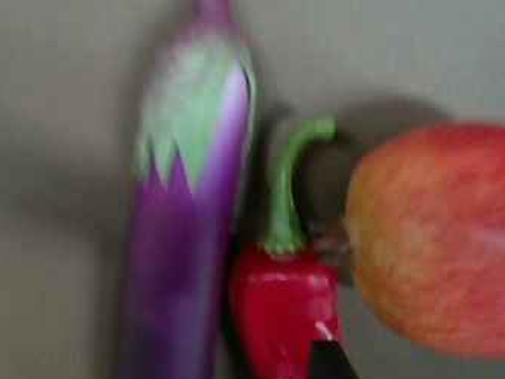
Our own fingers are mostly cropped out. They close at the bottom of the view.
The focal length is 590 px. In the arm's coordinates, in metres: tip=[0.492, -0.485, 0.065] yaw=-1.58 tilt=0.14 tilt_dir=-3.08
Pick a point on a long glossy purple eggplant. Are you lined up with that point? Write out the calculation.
Long glossy purple eggplant: at (183, 283)
Where the gripper would land: (141, 298)
Offset right in the image: about 0.015 m
Offset up in the image: about 0.006 m
Image right, in the arm's axes = (cos(yaw), sin(yaw)) = (cos(-1.58), sin(-1.58)) = (-0.009, -1.000)
Image up, in the arm's axes = (-sin(yaw), cos(yaw)) = (1.000, -0.009)
Move = offset right * image right + offset up * image up = 0.015 * (-0.009, -1.000) + 0.006 * (1.000, -0.009) = (0.006, -0.015) m
Goal = tip + move = (0.492, -0.485) + (0.006, -0.015) = (0.498, -0.500) m
Length of the move = sqrt(0.006^2 + (-0.015)^2) = 0.016 m
Lined up (within 0.02 m)? 0.016 < 0.02, so yes
